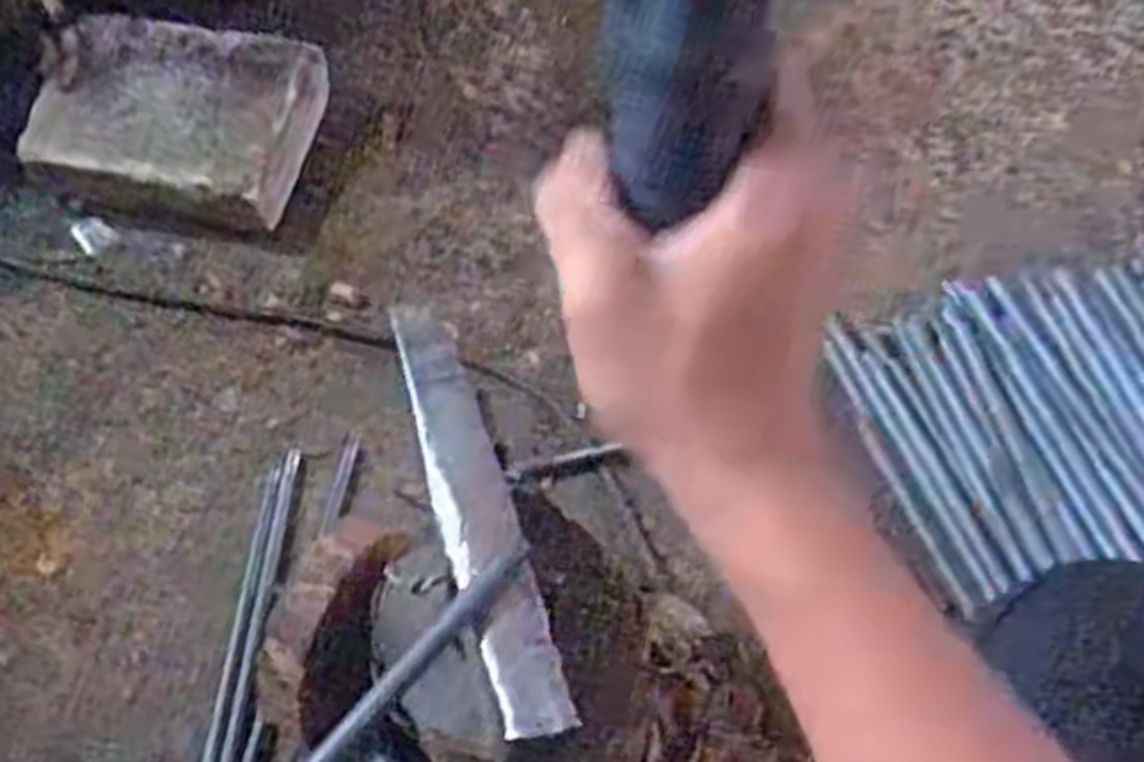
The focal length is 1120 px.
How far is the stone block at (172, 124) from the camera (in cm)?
119.8
